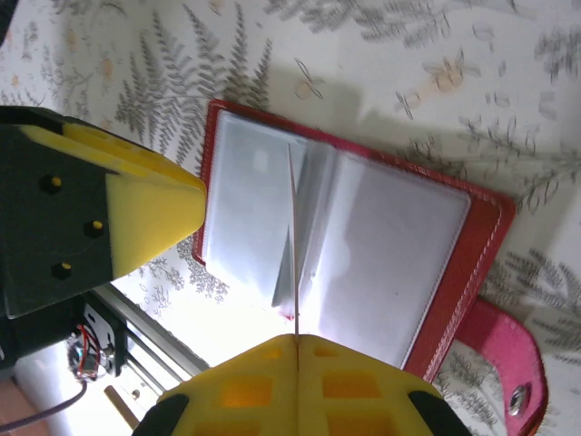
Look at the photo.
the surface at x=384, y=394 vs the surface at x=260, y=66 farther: The surface at x=260, y=66
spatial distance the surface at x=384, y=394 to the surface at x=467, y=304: 0.085 m
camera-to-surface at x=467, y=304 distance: 0.132 m
